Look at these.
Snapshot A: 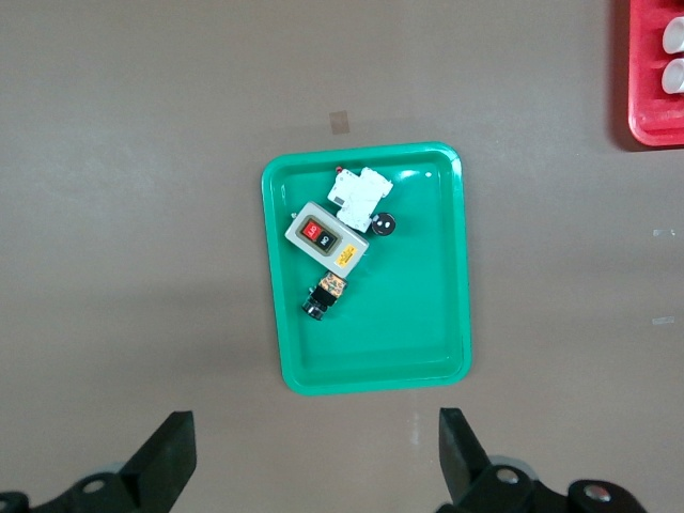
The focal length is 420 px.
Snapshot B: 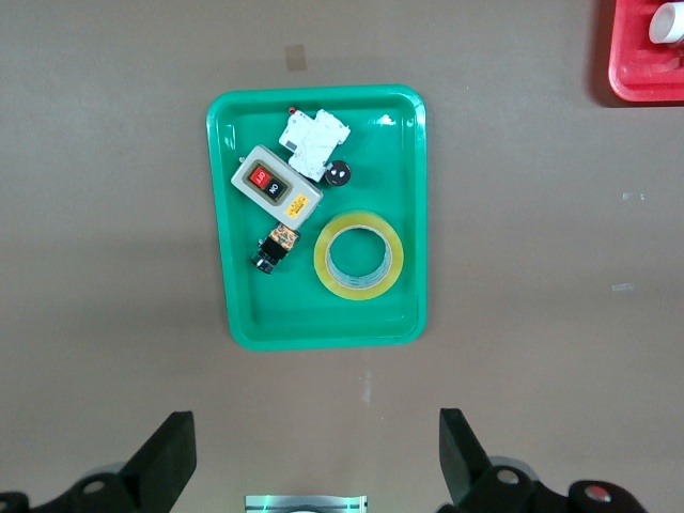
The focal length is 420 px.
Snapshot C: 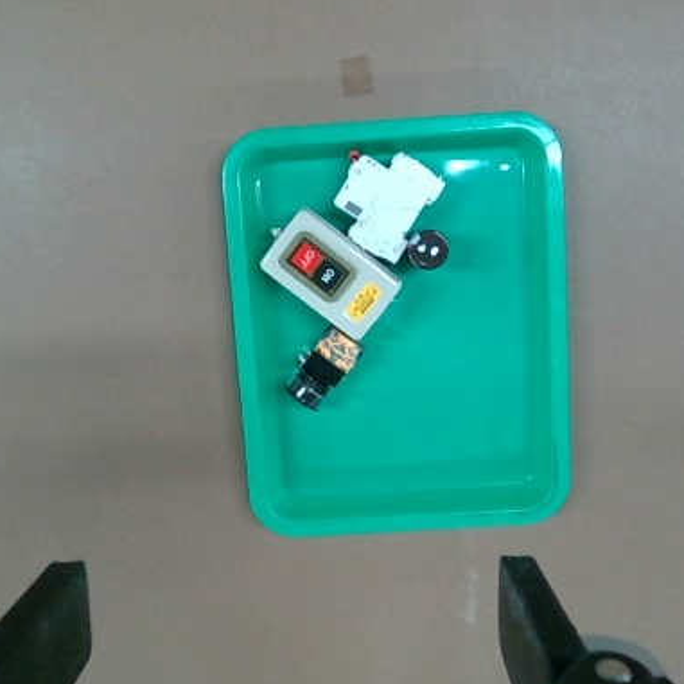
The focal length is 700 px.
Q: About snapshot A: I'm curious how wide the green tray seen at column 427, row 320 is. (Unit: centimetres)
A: 26.4 cm wide.
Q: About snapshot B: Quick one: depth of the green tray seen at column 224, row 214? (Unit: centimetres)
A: Somewhere near 51.7 cm.
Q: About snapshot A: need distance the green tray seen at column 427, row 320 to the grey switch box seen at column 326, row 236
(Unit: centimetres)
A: The distance is about 19.4 cm.
